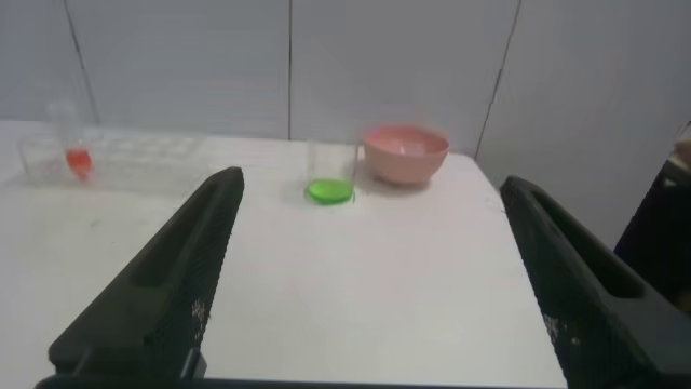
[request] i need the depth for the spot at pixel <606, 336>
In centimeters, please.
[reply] Looks like 7.1 cm.
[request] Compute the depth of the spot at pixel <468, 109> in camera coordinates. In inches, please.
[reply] 27.9 in, roughly.
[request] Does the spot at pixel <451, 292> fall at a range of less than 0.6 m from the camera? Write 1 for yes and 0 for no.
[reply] 1
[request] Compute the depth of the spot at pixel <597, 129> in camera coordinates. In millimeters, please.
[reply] Roughly 724 mm from the viewpoint.
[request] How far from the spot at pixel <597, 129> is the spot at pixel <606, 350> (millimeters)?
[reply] Around 827 mm, point to point.
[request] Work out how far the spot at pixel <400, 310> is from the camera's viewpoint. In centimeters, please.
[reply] Depth: 36.3 cm.
